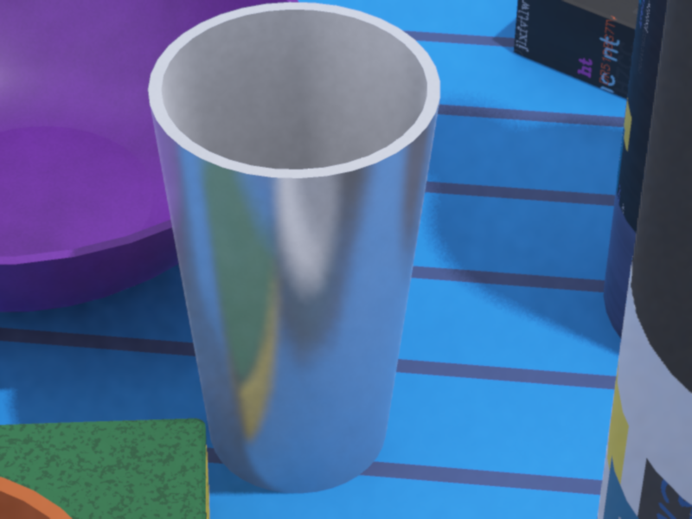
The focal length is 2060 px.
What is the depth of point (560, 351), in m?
0.58
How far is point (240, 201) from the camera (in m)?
0.46
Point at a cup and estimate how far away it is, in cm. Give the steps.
Location: (296, 238)
Opposite edges: (172, 227), (411, 265)
Span in the image = √((411 - 172)² + (265 - 227)²) = 242 px
Physical span ≈ 5.9 cm
Distance from the camera = focal length × physical span / span in the image = 2060 × 5.9 / 242 = 50.2 cm
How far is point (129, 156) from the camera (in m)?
0.64
